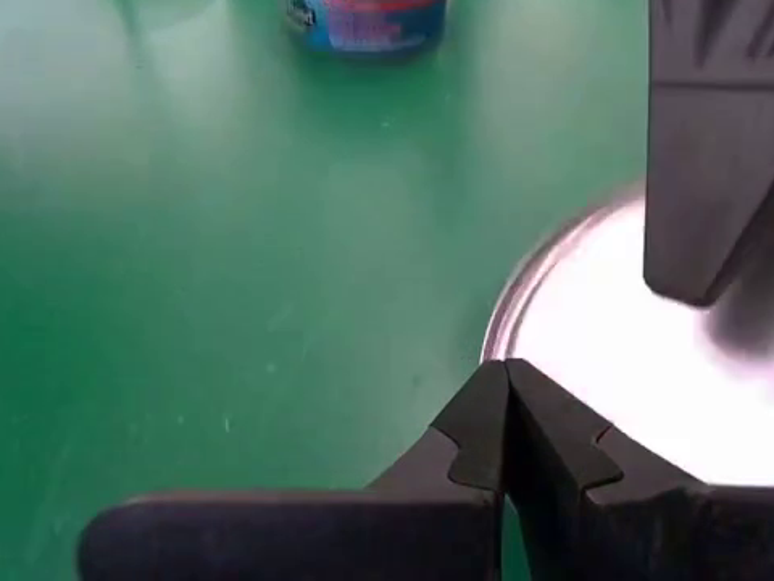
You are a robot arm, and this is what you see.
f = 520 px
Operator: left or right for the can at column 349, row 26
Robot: left
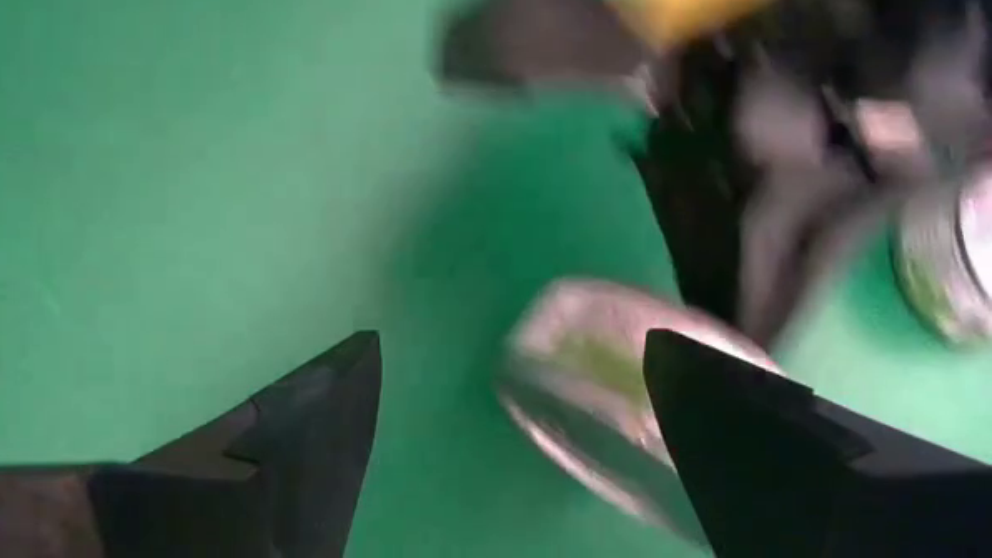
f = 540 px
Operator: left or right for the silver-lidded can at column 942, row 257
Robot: right
